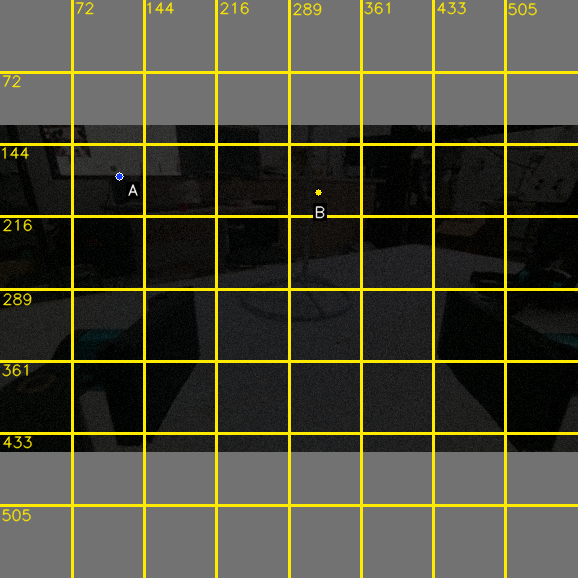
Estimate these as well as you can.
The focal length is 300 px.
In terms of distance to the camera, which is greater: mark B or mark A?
mark B
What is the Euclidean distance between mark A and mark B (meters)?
1.6
